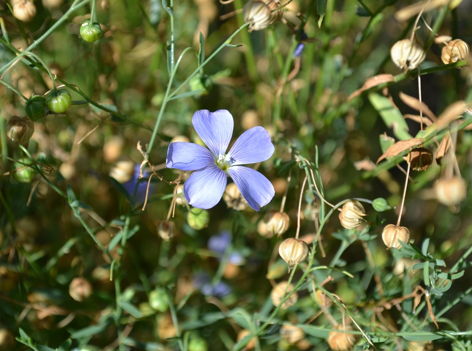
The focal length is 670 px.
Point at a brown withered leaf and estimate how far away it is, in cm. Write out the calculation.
Location: (400, 147)
Edge pixels: (377, 159), (422, 138)
Apparent size = sqrt((422 - 377)^2 + (159 - 138)^2) = 50 px
Actual size ≈ 1.1 cm
Distance = focal length * actual size / apparent size = 670 * 1.1 / 50 = 14.7 cm
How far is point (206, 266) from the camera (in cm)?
19.3
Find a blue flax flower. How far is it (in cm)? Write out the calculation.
Location: (223, 161)
Edge pixels: (171, 142), (273, 186)
Apparent size = sqrt((273 - 171)^2 + (186 - 142)^2) = 111 px
Actual size ≈ 2.4 cm
Distance = focal length * actual size / apparent size = 670 * 2.4 / 111 = 14.5 cm
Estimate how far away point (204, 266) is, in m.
0.19
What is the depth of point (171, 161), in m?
0.14
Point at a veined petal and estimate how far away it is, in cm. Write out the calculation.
Location: (252, 186)
Edge pixels: (231, 166), (269, 202)
Apparent size = sqrt((269 - 231)^2 + (202 - 166)^2) = 52 px
Actual size ≈ 1.1 cm
Distance = focal length * actual size / apparent size = 670 * 1.1 / 52 = 14.2 cm
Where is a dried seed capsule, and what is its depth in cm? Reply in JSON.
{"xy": [407, 54], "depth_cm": 14.6}
